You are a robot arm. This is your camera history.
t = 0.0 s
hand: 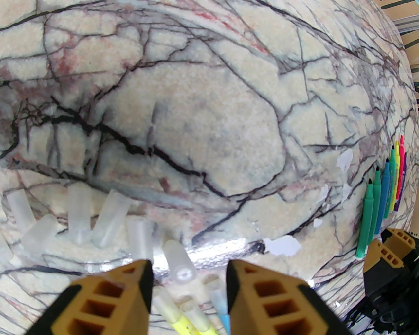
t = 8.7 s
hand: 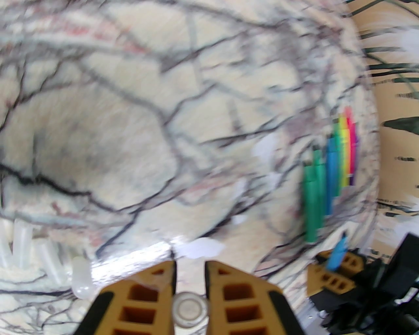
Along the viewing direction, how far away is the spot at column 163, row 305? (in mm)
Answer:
The camera sees the spot at column 163, row 305 at a depth of 56 millimetres.
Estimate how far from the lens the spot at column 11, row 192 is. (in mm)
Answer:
The spot at column 11, row 192 is at a depth of 111 millimetres.
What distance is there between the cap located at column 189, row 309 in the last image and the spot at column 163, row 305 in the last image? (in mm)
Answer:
Measured in 3D, the distance from the cap located at column 189, row 309 in the last image to the spot at column 163, row 305 in the last image is 9 millimetres.
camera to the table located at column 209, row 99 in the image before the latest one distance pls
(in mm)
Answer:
The camera's distance to the table located at column 209, row 99 in the image before the latest one comes out to 145 millimetres.
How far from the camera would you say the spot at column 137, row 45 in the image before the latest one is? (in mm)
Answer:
The camera sees the spot at column 137, row 45 in the image before the latest one at a depth of 129 millimetres.
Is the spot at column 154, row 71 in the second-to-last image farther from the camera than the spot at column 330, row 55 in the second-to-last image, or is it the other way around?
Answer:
Between the spot at column 154, row 71 in the second-to-last image and the spot at column 330, row 55 in the second-to-last image, the object deeper in the scene is the spot at column 330, row 55 in the second-to-last image.
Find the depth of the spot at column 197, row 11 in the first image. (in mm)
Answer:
Relative to the camera, the spot at column 197, row 11 in the first image sits at a depth of 137 millimetres.
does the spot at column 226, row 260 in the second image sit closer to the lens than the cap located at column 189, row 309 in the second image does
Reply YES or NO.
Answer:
NO
